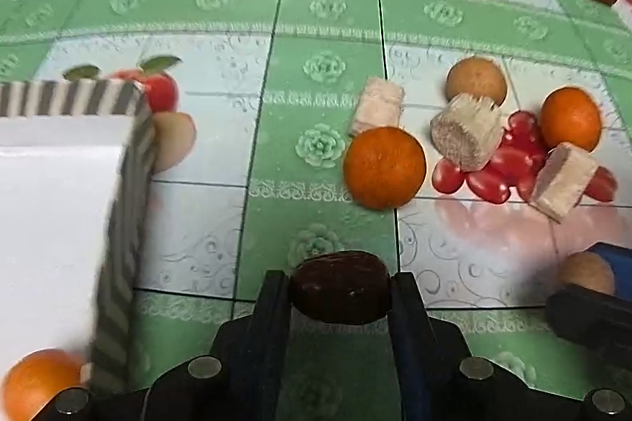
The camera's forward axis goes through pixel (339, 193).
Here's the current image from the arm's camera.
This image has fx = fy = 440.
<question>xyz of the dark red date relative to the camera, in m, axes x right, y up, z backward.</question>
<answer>(0.001, -0.027, -0.112)</answer>
